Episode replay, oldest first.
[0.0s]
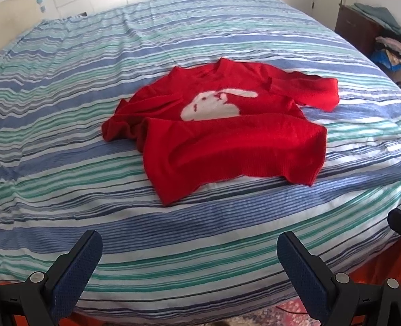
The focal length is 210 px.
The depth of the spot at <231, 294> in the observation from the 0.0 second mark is 219 mm.
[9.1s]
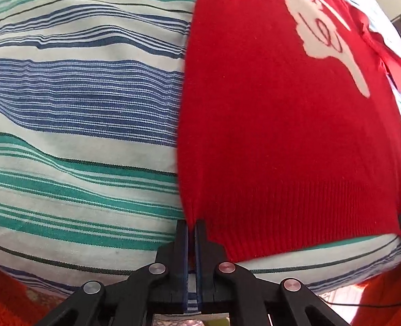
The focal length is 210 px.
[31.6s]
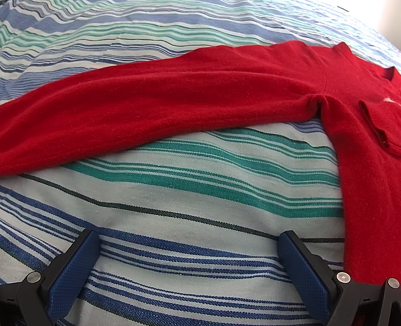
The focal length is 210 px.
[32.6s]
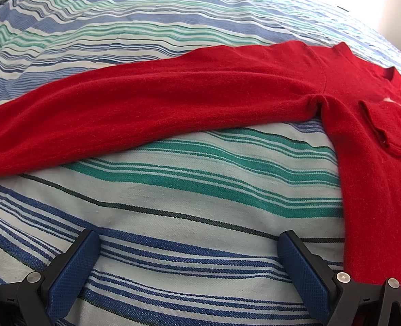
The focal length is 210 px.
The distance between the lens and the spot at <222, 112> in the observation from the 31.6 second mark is 124 mm.
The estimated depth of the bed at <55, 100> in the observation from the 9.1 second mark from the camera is 99 mm.
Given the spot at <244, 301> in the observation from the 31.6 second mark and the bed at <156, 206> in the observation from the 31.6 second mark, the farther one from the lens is the bed at <156, 206> in the observation from the 31.6 second mark.
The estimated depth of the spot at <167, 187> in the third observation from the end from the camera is 108 mm.
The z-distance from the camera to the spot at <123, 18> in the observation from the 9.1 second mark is 123 mm.
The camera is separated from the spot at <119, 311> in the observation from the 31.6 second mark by 60 mm.
